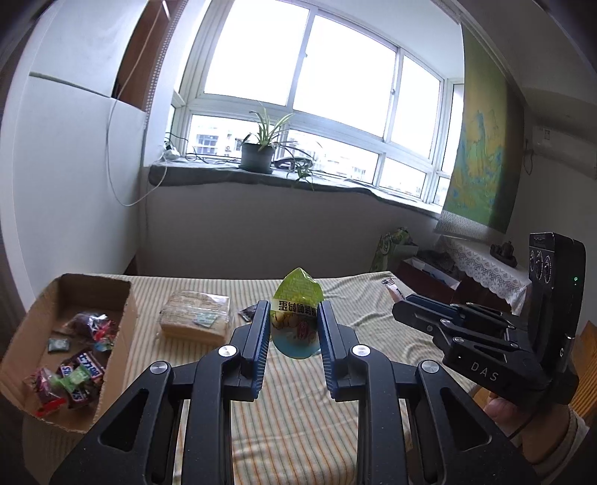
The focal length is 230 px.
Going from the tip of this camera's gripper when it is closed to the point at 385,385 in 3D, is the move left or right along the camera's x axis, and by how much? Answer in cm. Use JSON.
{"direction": "right", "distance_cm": 2.9}

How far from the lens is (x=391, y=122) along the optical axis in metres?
1.640

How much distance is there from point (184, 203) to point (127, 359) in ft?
2.083

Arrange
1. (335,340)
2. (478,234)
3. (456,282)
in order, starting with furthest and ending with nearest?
(478,234) → (456,282) → (335,340)

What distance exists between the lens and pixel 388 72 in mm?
1456

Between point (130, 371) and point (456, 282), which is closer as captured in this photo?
point (130, 371)

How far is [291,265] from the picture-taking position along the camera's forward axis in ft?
3.232

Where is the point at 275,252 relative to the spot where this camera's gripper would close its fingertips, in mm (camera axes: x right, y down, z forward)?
(-77, -17, 805)

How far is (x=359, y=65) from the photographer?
4.532 feet

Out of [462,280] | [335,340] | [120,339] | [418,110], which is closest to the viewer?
[335,340]

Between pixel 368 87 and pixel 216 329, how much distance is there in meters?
2.011

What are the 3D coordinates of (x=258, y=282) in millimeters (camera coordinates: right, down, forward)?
(-78, 75, 492)

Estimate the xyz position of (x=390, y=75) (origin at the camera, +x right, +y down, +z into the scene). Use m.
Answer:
(0.853, -1.534, 1.471)

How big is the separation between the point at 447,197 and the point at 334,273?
826 millimetres

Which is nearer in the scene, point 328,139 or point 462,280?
point 462,280

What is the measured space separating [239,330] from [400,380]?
6.8 cm

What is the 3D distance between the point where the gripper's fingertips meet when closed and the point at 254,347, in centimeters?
5.2

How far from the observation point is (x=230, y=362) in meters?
0.072

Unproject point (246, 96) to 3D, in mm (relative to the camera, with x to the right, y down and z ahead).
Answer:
(-321, -1036, 1292)

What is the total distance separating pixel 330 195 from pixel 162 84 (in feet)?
2.718

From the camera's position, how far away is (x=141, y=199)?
68.7 centimetres

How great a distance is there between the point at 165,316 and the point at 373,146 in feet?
6.225

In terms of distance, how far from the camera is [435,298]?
0.842 meters

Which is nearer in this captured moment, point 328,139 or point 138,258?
point 138,258

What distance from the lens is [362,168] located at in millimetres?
1785

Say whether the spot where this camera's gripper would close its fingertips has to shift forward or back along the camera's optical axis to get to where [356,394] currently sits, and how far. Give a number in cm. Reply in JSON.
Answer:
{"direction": "back", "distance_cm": 6.5}

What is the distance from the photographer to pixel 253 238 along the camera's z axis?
88.4 cm
